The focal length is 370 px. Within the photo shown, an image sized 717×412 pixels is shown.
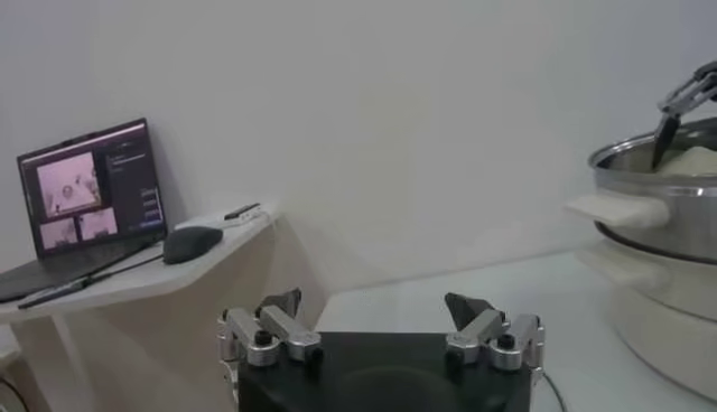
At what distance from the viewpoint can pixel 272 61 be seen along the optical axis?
712 mm

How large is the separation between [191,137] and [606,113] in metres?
0.798

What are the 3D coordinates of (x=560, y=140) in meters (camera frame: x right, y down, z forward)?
(0.355, -0.119, 0.649)

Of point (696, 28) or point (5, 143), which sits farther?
point (5, 143)

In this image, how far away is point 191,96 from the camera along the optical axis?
0.762 m

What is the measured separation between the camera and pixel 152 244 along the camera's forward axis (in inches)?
28.58

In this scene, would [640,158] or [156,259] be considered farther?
[156,259]

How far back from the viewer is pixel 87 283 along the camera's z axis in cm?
53.0

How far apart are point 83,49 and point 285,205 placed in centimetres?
55.1

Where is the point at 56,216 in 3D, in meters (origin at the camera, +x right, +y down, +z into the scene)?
(-0.703, 0.021, 0.843)

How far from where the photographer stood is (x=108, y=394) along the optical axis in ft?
3.263

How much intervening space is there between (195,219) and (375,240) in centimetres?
38.6

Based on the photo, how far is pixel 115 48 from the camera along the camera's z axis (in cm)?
77.0

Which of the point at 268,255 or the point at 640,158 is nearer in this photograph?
the point at 640,158

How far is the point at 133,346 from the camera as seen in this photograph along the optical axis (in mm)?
937

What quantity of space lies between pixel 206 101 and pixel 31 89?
0.437 meters

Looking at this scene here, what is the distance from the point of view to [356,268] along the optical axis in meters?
0.774
